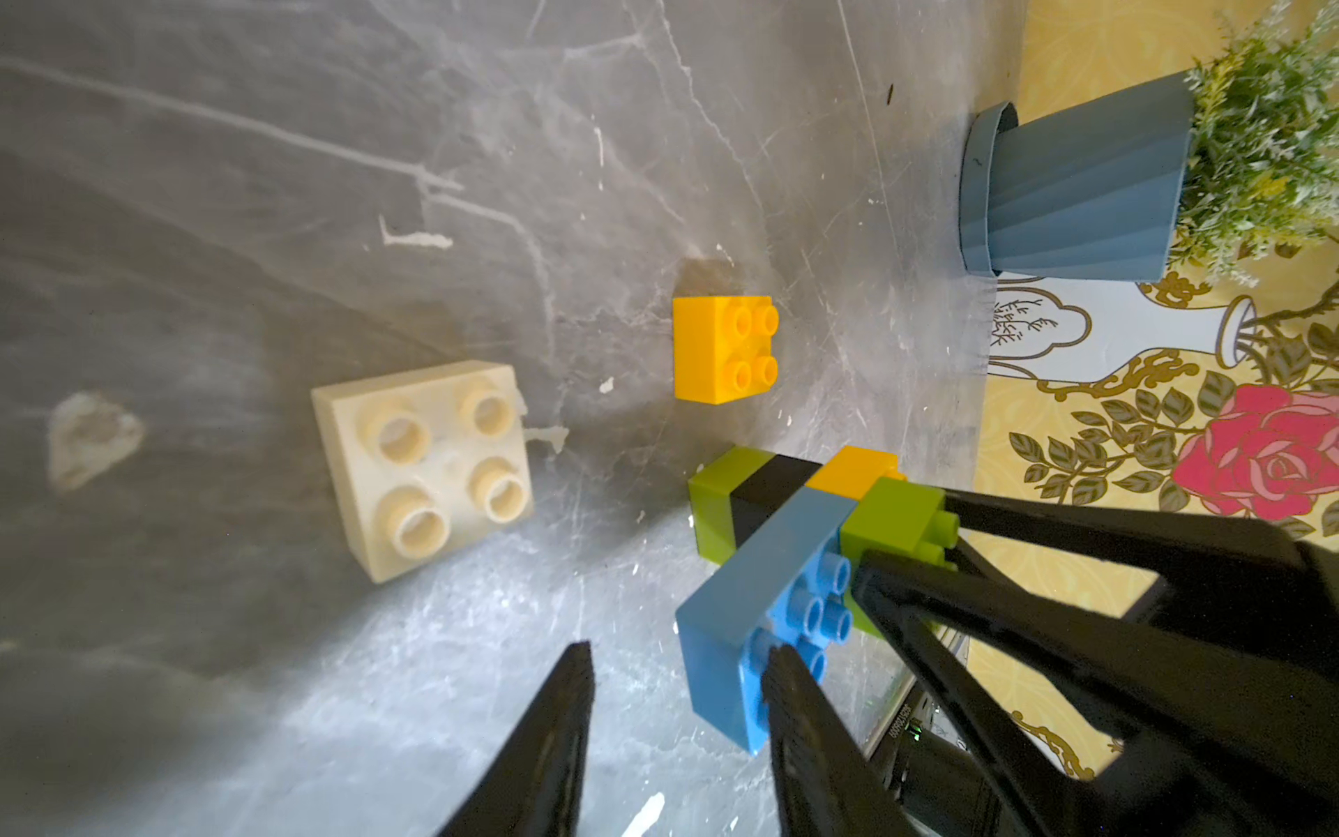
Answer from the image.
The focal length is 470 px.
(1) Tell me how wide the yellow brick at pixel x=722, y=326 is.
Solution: 0.034 meters
